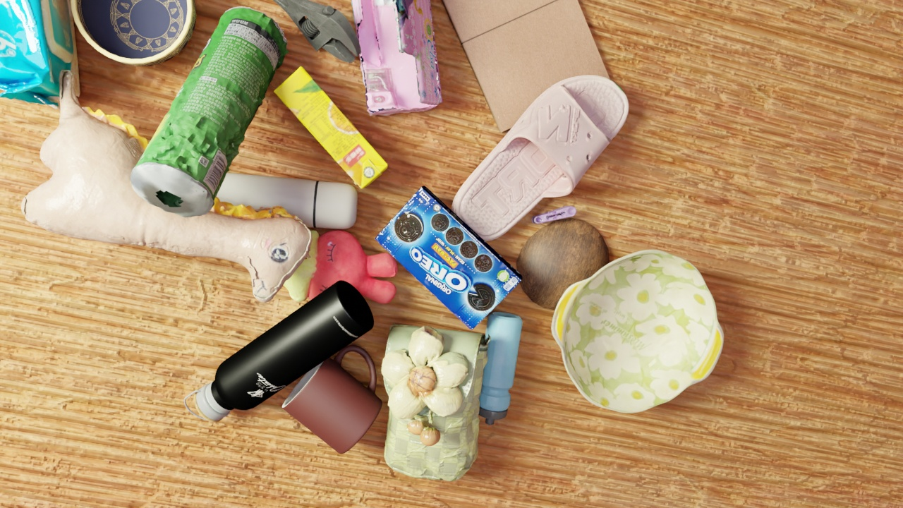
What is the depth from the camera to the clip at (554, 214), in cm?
74.7
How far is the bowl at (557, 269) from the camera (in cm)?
75.4
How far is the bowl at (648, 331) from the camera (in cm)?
74.4
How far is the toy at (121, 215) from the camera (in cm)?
62.9
